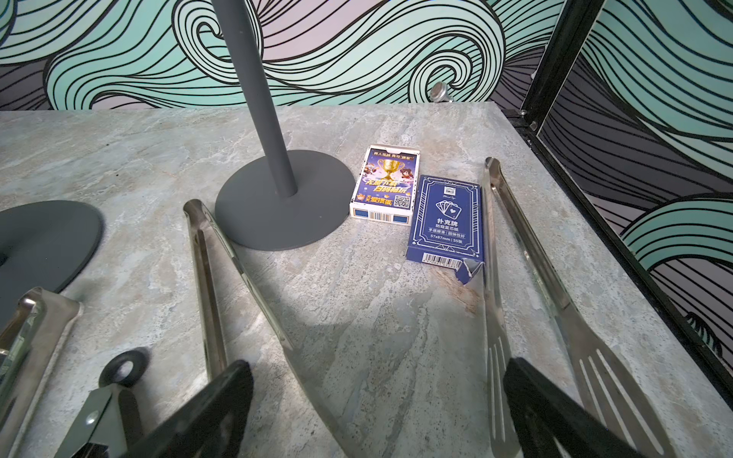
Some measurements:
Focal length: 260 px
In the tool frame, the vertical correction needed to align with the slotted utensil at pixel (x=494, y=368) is 6.2 cm down.
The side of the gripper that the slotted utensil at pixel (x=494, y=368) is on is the right.
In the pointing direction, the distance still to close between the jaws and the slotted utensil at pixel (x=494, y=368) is 4.8 cm.
